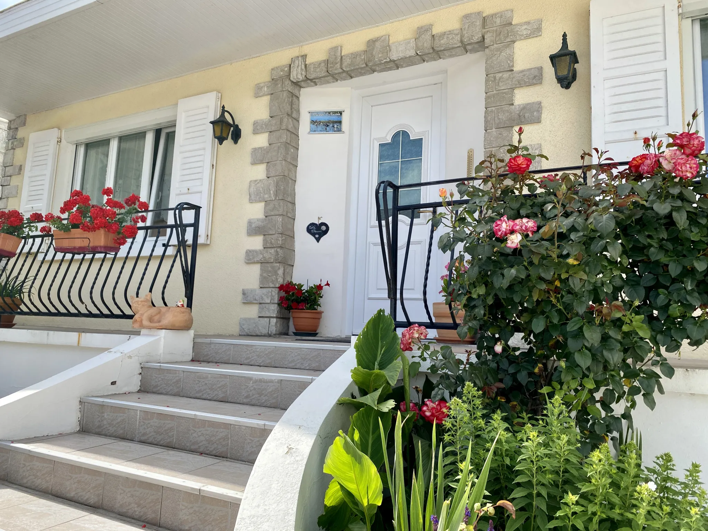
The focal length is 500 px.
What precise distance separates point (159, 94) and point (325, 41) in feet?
6.51

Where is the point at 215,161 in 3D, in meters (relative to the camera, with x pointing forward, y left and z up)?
(4.77, 1.31, 0.98)

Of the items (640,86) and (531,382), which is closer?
(531,382)

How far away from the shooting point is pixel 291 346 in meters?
3.03

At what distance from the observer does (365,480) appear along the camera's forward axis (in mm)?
1416

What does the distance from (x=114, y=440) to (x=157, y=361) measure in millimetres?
679

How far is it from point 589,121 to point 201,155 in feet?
10.9

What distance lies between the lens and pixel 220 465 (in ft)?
7.01

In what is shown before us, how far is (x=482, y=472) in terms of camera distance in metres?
1.29

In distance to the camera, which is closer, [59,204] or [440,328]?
[440,328]

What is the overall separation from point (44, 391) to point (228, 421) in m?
1.07

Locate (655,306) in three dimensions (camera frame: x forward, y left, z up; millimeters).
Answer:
(1671, -1000, -136)

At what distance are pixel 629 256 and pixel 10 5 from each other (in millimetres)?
5400

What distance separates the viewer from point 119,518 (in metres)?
1.98

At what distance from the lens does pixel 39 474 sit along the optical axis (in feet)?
7.41

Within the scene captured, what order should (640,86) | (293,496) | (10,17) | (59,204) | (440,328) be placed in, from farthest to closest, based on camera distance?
(59,204) → (10,17) → (640,86) → (440,328) → (293,496)

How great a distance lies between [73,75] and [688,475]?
600cm

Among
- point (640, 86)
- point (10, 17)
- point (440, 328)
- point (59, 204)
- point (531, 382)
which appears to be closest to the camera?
point (531, 382)

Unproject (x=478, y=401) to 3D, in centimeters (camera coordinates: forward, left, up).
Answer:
(168, -41, -45)

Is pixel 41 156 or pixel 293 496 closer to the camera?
pixel 293 496

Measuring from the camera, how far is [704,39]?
327cm

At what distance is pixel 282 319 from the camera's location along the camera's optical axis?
4.33 metres

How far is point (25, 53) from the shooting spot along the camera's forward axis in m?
4.90
